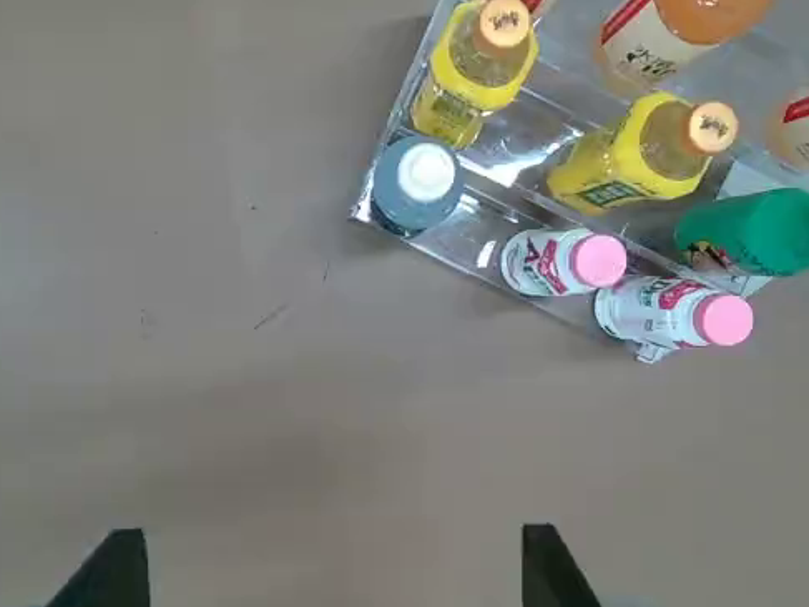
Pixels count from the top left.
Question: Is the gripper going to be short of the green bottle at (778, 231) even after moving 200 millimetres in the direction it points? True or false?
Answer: True

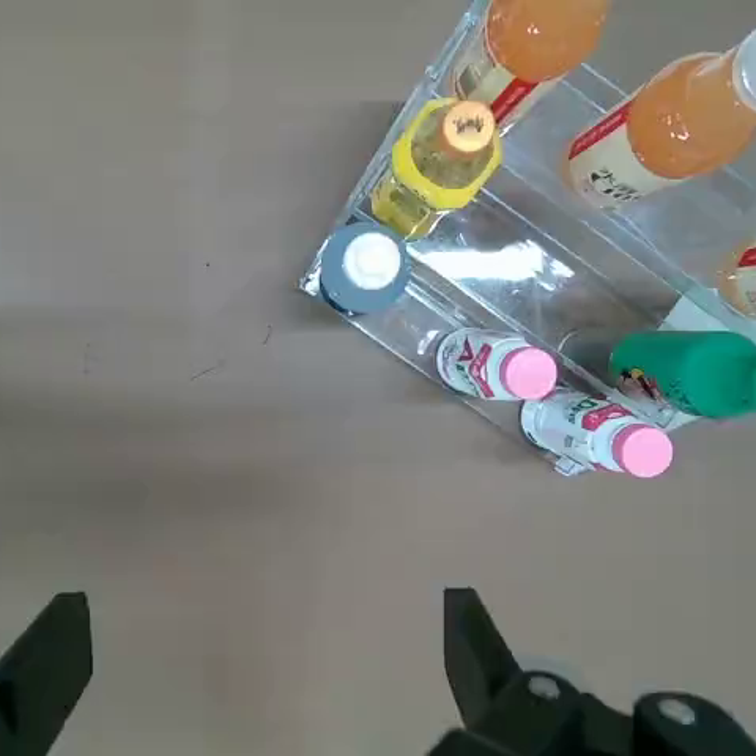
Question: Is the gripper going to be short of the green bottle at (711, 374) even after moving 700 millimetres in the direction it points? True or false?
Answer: False

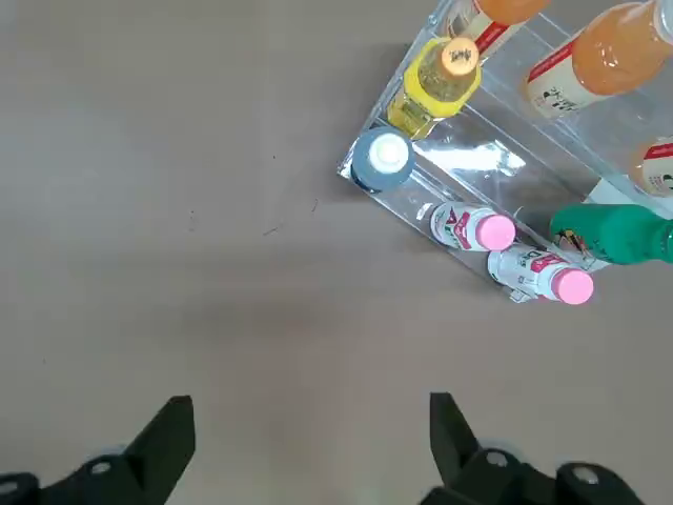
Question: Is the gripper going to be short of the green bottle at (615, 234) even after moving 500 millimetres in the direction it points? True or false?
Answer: False

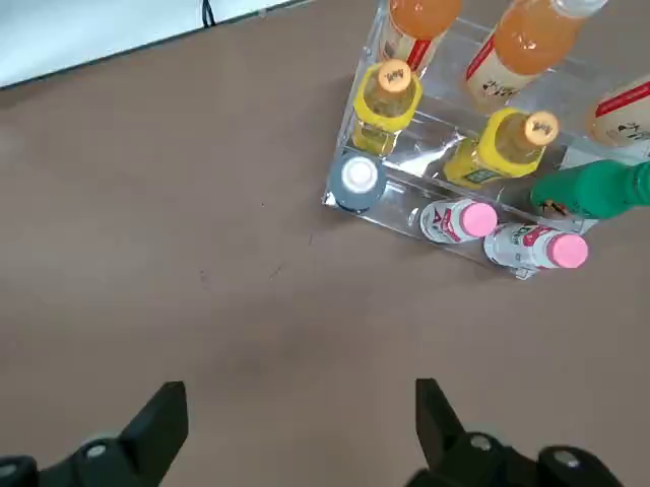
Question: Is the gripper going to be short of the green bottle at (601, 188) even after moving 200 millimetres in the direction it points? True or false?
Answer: True

